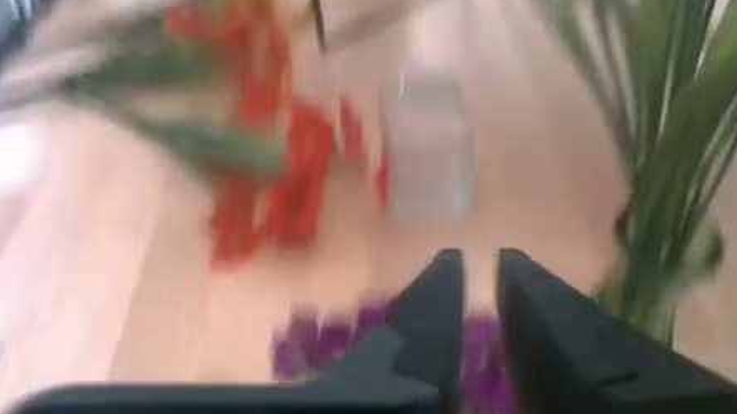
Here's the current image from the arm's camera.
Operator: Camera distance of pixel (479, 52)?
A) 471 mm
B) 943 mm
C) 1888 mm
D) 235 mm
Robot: A
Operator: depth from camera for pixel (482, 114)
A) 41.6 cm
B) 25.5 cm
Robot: A
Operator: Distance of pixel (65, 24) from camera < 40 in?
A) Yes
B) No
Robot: A
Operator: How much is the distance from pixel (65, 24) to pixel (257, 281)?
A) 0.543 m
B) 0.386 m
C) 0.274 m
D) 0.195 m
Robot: B
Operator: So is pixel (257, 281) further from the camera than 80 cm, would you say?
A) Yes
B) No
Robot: B
